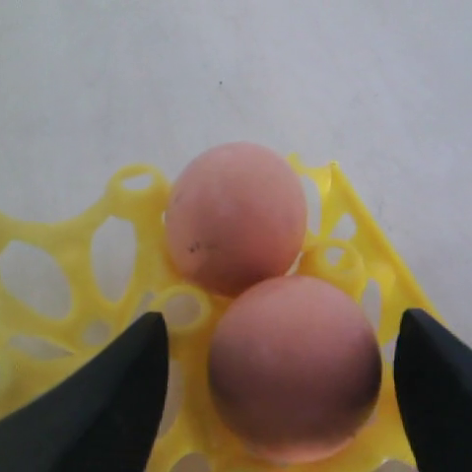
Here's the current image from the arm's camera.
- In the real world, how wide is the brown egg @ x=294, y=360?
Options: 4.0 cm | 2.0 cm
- 4.0 cm
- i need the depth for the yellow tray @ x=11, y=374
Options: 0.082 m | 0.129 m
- 0.129 m
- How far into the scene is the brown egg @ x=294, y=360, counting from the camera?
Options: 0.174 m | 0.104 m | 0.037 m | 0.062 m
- 0.104 m
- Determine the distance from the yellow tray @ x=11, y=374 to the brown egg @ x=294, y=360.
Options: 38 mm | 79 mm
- 79 mm
